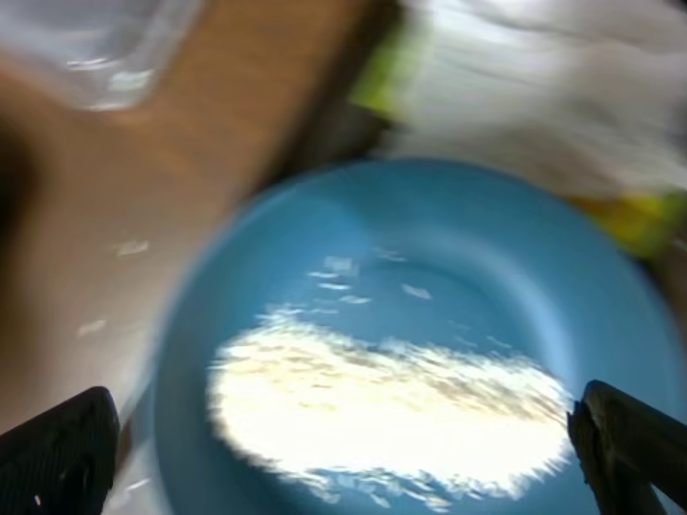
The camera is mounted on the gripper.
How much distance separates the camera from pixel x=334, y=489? 22.4 cm.
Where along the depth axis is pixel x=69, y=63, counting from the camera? 20.9 cm.
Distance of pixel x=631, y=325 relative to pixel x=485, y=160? 8.2 cm.
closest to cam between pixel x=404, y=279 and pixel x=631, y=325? Pixel x=631, y=325.
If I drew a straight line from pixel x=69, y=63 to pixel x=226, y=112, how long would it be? 7.5 cm.
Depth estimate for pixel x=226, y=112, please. 21.3 cm.
